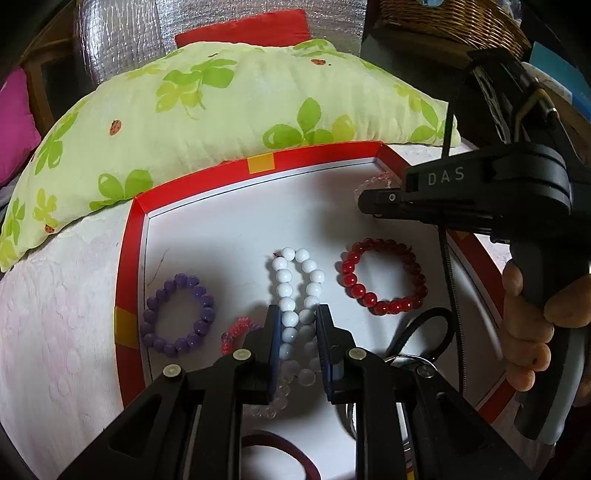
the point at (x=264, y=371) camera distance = 71 mm
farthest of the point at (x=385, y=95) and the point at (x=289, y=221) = The point at (x=385, y=95)
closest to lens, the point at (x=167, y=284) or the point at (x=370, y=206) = The point at (x=167, y=284)
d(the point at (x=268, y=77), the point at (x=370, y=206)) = 190 mm
